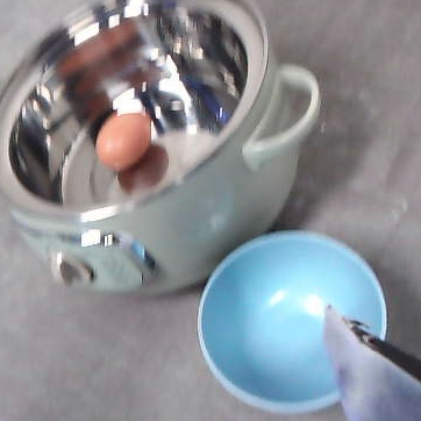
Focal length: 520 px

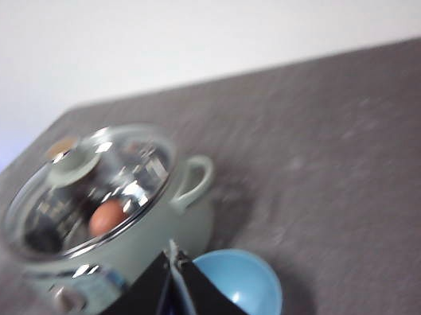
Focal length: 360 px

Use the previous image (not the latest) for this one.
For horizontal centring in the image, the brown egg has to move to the right.
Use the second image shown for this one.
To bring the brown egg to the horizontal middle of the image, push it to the right.
